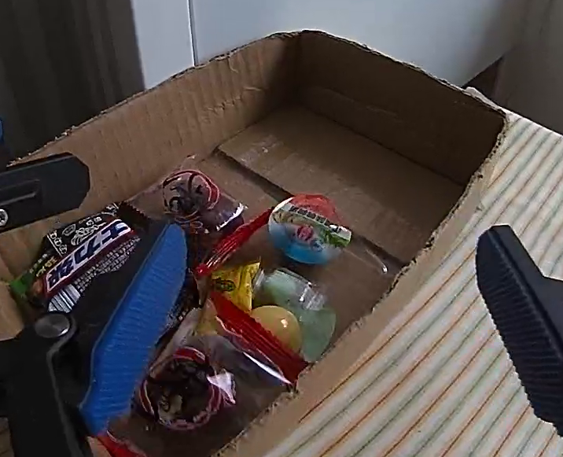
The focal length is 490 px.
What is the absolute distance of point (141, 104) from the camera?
0.837 feet

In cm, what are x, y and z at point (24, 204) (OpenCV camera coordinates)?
(-7.4, -0.3, 12.7)

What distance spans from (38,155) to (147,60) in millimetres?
80

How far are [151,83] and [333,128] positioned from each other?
0.128 m

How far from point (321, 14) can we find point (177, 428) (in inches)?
11.60

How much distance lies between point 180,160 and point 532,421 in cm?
24.0

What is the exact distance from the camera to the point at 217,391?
6.74 inches

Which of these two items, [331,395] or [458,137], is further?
[458,137]

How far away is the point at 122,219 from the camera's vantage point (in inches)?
9.46

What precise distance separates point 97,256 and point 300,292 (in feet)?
0.313

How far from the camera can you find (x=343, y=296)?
23.6 cm

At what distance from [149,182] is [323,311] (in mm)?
130

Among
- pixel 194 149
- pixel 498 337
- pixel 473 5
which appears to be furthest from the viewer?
pixel 473 5

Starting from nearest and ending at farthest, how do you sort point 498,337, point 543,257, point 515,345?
point 515,345 < point 498,337 < point 543,257

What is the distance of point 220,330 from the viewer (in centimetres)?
19.8

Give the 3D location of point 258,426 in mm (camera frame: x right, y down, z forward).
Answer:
(-8, 61, 138)

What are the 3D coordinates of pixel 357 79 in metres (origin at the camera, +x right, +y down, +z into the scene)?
(0.048, -0.095, 0.296)

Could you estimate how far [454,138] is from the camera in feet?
0.878

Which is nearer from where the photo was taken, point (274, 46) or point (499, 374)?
point (499, 374)

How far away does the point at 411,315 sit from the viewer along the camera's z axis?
0.231m

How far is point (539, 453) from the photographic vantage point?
0.177 meters

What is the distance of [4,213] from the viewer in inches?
4.73

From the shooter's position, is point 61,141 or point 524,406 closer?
point 524,406
